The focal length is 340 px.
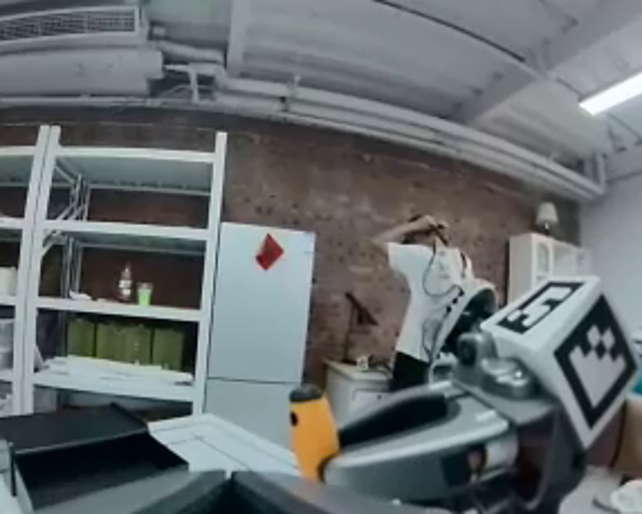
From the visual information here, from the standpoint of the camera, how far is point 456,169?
3.15 m

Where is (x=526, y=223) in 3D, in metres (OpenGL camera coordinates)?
(2.045, 0.363, -3.348)

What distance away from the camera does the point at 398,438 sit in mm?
176

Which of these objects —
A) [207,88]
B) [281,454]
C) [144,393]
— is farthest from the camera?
[207,88]

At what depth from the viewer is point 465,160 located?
3.15m

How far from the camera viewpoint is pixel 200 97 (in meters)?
2.26

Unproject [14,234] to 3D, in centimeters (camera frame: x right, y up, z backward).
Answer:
(-196.7, 21.9, -164.2)

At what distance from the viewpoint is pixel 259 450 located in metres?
0.66

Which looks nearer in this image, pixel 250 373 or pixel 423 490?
pixel 423 490

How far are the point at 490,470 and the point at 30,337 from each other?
1.99 meters

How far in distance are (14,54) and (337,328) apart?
3011 millimetres

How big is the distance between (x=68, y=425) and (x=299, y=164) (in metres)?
2.45

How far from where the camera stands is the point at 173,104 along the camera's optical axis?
2.26m

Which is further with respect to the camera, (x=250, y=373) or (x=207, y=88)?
(x=207, y=88)

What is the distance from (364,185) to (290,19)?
132.9cm

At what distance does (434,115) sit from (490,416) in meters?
3.46

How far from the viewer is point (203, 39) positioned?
7.094 feet

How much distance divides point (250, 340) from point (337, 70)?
215.6 cm

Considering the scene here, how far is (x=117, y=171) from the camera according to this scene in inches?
73.22

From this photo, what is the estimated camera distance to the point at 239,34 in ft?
6.30

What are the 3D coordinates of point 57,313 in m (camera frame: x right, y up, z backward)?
(-1.747, -0.345, -1.789)

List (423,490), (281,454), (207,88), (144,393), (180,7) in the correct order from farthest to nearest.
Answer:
(207,88) → (180,7) → (144,393) → (281,454) → (423,490)
